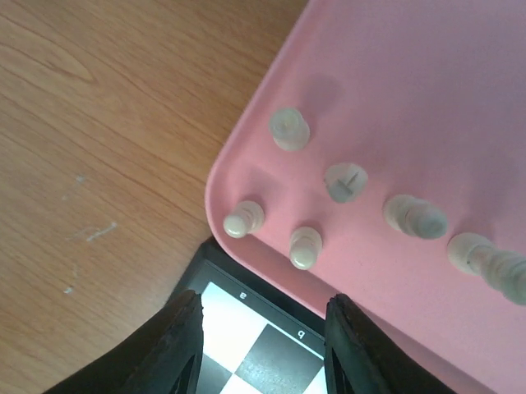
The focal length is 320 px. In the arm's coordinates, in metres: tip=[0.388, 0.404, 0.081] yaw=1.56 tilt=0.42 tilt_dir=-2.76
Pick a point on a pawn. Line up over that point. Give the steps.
Pawn: pixel (245, 219)
Going straight down, the gripper lands at: (288, 258)
Error right in the picture ~ -0.016 m
Error up in the picture ~ 0.022 m
Picture right, in the arm's axes = (cos(yaw), sin(yaw)) = (cos(1.56), sin(1.56)) = (0.011, 1.000)
Picture up, in the arm's axes = (-sin(yaw), cos(yaw)) = (-1.000, 0.011)
Move = error right * picture right + error up * picture up = -0.016 * (0.011, 1.000) + 0.022 * (-1.000, 0.011) = (-0.022, -0.016) m
New position = tip + move = (0.388, 0.404) + (-0.022, -0.016) = (0.366, 0.388) m
Distance to move = sqrt((-0.022)**2 + (-0.016)**2) = 0.027 m
Lined up before moving (within 0.02 m)? 0.027 >= 0.02, so no
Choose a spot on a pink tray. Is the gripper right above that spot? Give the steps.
Pink tray: pixel (408, 89)
Going straight down, the gripper lands at: (288, 258)
Error right in the picture ~ 0.053 m
Error up in the picture ~ 0.080 m
Picture right, in the arm's axes = (cos(yaw), sin(yaw)) = (cos(1.56), sin(1.56)) = (0.011, 1.000)
Picture up, in the arm's axes = (-sin(yaw), cos(yaw)) = (-1.000, 0.011)
Move = error right * picture right + error up * picture up = 0.053 * (0.011, 1.000) + 0.080 * (-1.000, 0.011) = (-0.079, 0.054) m
New position = tip + move = (0.388, 0.404) + (-0.079, 0.054) = (0.309, 0.458) m
Distance to move = sqrt((-0.079)**2 + 0.054**2) = 0.096 m
Lined up (within 0.02 m)? 0.096 >= 0.02, so no
